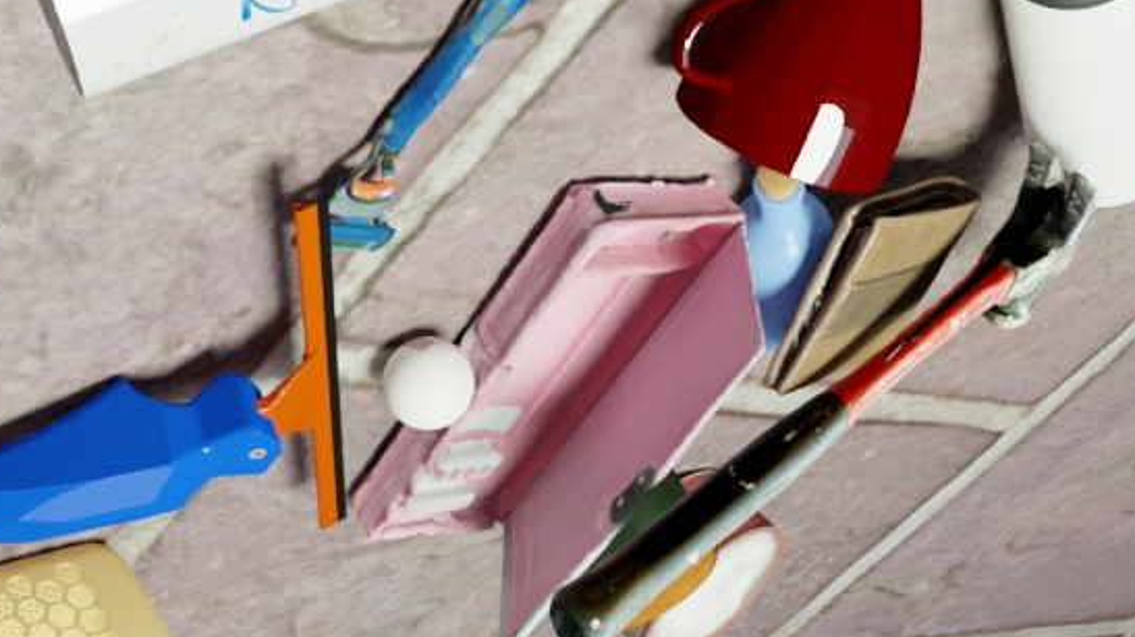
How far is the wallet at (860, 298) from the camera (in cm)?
87.9
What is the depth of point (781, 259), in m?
0.851
